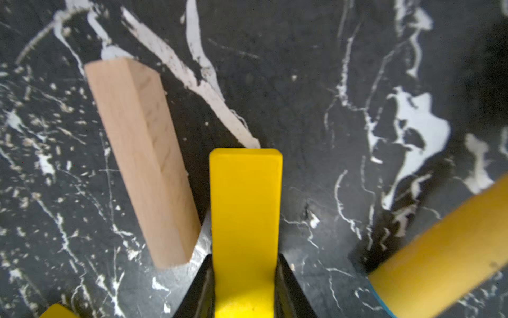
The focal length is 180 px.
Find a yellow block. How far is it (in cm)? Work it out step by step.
Location: (246, 171)
Endpoints: (212, 233), (278, 233)
Span in pixels = 278 - 212 = 66 px
Actual span ≈ 2.7 cm
Depth = focal length · actual span / span in pixels = 180 · 2.7 / 66 = 7.4 cm
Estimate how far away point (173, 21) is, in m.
0.077
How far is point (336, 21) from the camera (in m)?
0.078
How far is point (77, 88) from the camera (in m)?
0.082
